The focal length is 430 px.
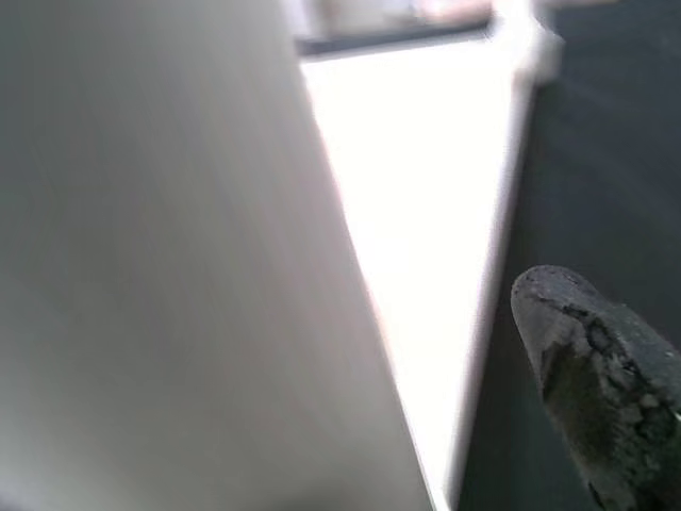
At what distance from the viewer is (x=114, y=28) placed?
6.0 centimetres

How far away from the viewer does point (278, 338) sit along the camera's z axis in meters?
0.076

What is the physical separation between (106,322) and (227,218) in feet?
0.083

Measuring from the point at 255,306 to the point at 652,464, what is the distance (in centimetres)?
6.4

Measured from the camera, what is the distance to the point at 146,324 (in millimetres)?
70

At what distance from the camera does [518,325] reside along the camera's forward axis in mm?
67

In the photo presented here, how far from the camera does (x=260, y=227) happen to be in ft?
0.241

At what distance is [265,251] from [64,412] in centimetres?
4.2

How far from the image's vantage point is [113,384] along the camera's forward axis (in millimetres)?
71

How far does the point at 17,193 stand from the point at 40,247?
0.051 m

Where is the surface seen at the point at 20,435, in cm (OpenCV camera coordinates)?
(-5.2, 3.0, 7.1)

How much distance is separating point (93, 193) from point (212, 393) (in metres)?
0.038

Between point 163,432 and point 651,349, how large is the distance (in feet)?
0.260

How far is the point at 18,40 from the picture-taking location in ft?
0.187

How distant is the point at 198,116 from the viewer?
0.066m

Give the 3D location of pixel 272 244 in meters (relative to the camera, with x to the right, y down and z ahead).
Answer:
(-0.011, -0.001, 0.074)

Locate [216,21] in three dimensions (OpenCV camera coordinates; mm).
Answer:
(-19, -36, 68)

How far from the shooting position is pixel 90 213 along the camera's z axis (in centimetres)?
10.1
